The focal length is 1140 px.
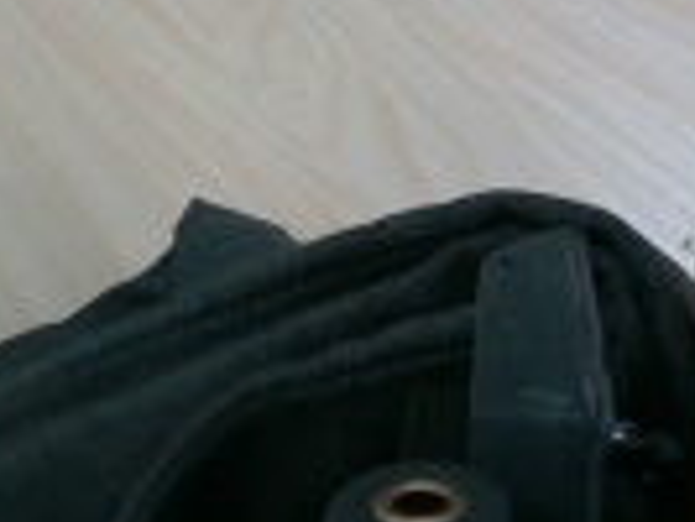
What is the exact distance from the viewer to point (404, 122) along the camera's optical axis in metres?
0.35

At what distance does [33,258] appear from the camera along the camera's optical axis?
357 millimetres

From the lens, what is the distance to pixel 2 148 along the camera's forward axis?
1.268 ft

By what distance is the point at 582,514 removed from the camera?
2.98 inches

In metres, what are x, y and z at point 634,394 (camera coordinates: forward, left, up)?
(0.109, -0.028, -0.013)

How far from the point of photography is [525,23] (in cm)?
36.4

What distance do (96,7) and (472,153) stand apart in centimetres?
15.6

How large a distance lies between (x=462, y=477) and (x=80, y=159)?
0.32m

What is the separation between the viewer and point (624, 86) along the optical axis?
0.34 m

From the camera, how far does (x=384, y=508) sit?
72 mm

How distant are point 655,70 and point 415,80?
0.249 ft

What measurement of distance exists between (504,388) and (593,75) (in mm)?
282

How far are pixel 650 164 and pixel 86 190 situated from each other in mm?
173

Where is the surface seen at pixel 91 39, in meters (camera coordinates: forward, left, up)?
(0.407, 0.085, 0.076)

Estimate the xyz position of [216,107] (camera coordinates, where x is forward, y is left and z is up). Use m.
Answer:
(0.375, 0.040, 0.049)

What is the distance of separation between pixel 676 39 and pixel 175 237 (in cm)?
16.4

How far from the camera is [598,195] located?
1.049 ft

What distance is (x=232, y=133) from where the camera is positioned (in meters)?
0.37
